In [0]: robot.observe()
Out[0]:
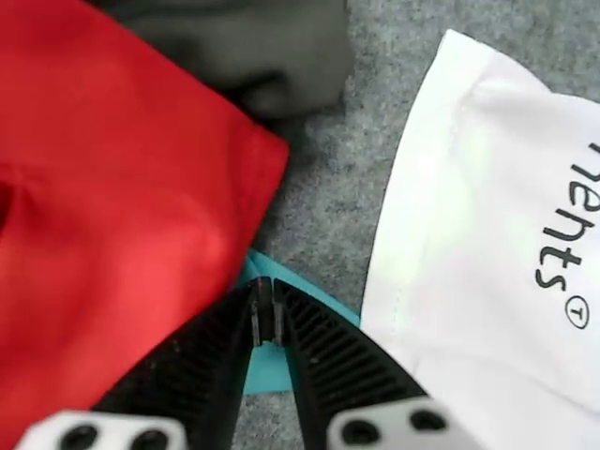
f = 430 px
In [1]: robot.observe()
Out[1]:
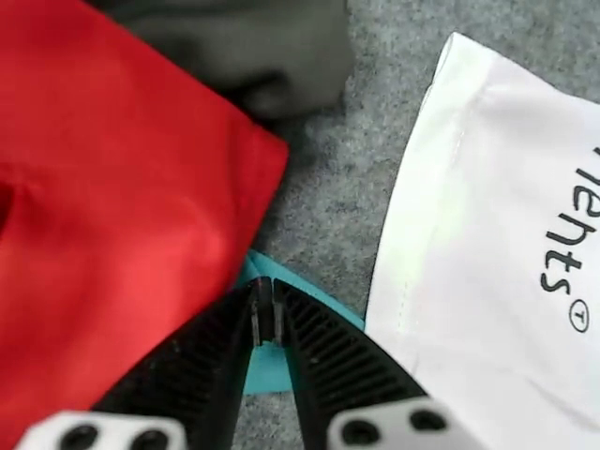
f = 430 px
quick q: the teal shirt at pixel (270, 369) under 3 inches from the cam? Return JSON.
{"answer": false}
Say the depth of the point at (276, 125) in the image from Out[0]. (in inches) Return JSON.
{"answer_in": 6.0}
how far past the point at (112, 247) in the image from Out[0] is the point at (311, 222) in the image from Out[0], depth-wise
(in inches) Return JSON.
{"answer_in": 1.5}
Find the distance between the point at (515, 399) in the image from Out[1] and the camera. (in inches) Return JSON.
{"answer_in": 6.0}
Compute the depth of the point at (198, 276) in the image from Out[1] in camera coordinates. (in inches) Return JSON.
{"answer_in": 4.6}
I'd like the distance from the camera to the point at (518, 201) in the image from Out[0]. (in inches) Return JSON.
{"answer_in": 6.0}
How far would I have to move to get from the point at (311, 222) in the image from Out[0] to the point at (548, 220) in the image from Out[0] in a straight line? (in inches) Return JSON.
{"answer_in": 3.3}
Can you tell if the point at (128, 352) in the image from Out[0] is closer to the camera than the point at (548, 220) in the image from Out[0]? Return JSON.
{"answer": true}
